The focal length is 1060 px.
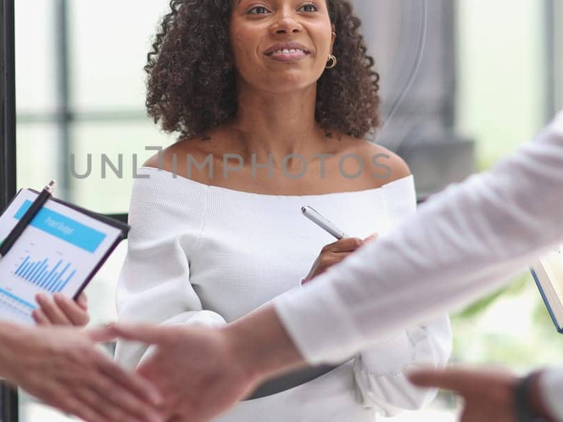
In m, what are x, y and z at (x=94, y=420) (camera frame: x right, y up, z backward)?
(-0.30, -0.34, -1.74)

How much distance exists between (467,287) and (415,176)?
1965 millimetres

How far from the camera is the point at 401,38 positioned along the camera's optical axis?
3.55m

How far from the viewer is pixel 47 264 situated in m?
1.95

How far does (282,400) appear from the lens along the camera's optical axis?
8.03 ft

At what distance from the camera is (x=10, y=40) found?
3.18 m

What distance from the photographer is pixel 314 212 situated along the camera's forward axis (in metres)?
2.54

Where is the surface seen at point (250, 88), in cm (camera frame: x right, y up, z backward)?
(-8, 32, -273)

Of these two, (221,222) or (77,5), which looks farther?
(77,5)

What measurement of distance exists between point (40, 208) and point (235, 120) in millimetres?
882

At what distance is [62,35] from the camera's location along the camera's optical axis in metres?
3.27

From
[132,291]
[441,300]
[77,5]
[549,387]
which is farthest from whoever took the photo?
[77,5]

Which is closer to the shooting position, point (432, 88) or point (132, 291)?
point (132, 291)

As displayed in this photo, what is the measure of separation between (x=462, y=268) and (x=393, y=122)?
195 centimetres

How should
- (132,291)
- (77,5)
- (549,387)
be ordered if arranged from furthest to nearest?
(77,5), (132,291), (549,387)

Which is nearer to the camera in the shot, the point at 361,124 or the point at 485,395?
the point at 485,395

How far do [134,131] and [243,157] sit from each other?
806 mm

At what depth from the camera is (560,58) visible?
12.2ft

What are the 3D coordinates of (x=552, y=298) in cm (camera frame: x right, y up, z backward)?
(64, -21, -259)

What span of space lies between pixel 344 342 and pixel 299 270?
34.6 inches

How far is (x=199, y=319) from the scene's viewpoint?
236 cm

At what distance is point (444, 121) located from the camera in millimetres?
3616

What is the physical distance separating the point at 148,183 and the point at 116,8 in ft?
3.05
